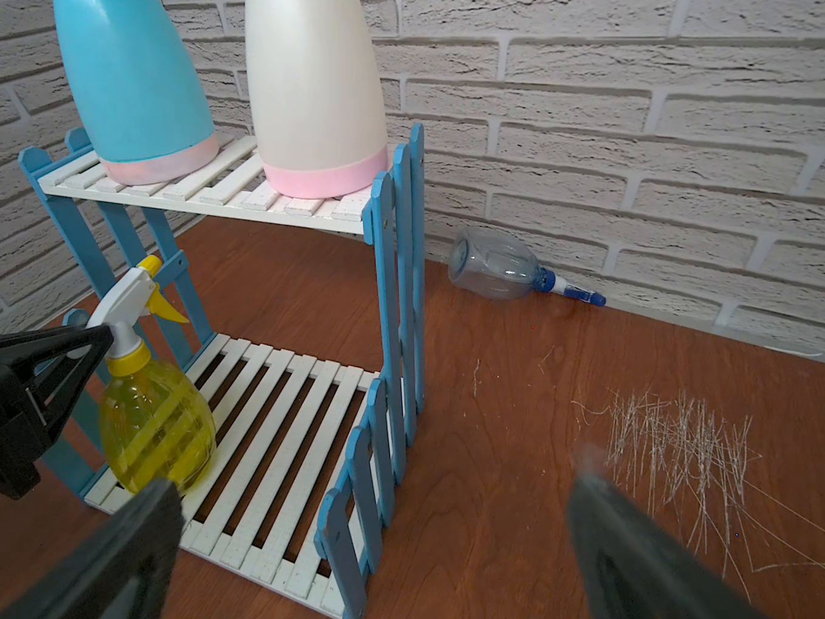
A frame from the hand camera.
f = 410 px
[request] What lateral and vertical jog brings the TCP onto the line toward the cream teardrop bottle at pixel [315, 90] in cm? Reply in plain English.
[reply] The horizontal and vertical correction to target the cream teardrop bottle at pixel [315, 90] is 3.7 cm left and 6.8 cm up.
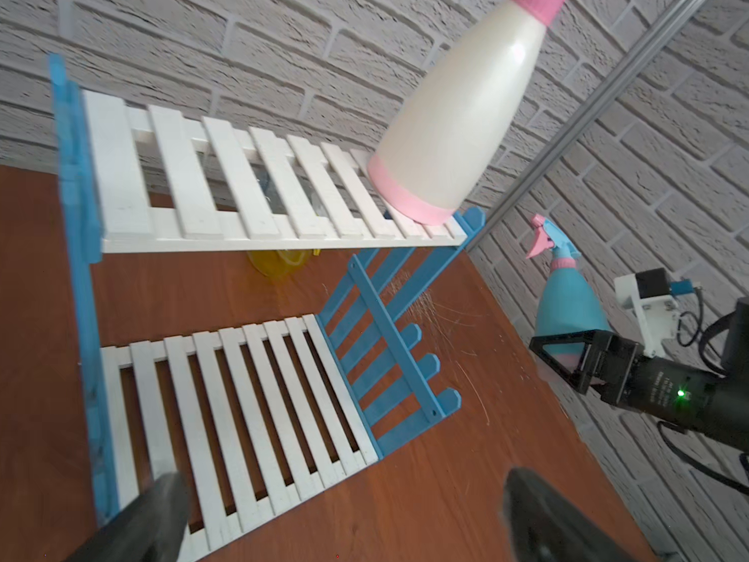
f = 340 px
[request] What lateral and vertical jog brings the TCP onto the line toward the cream teardrop bottle at pixel [445, 132] in cm? Reply in plain English.
[reply] The horizontal and vertical correction to target the cream teardrop bottle at pixel [445, 132] is 6.8 cm right and 7.3 cm up.
